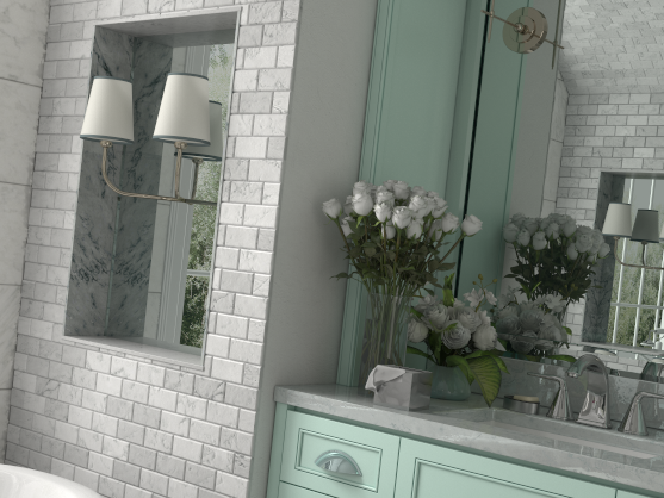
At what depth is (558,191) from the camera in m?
3.40

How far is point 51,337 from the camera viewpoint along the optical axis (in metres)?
3.68

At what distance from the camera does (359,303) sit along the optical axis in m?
3.31

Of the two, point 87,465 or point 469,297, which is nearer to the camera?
point 469,297

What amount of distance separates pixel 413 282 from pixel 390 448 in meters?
0.53

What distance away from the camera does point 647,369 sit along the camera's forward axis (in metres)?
3.17

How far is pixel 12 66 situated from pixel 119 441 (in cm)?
139

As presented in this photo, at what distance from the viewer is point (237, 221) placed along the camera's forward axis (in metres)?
3.16

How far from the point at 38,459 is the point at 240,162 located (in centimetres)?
137

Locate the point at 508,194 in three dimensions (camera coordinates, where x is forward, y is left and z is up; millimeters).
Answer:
(3508, -572, 176)

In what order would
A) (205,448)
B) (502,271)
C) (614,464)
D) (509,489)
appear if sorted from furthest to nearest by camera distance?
1. (502,271)
2. (205,448)
3. (509,489)
4. (614,464)

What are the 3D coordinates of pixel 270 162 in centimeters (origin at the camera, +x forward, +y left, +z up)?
(309, 18, 25)

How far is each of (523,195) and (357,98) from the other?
64 cm

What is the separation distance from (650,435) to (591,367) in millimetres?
240

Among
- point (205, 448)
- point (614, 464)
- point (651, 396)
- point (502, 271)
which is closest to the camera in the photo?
point (614, 464)

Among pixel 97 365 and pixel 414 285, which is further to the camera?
pixel 97 365

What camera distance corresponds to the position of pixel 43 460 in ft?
12.0

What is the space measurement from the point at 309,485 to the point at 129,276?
112 cm

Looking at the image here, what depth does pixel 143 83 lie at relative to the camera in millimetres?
3741

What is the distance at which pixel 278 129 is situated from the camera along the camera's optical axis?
121 inches

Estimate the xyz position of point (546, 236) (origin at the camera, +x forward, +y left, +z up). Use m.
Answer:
(3.41, -0.68, 0.04)

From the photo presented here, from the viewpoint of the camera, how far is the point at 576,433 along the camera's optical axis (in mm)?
3049
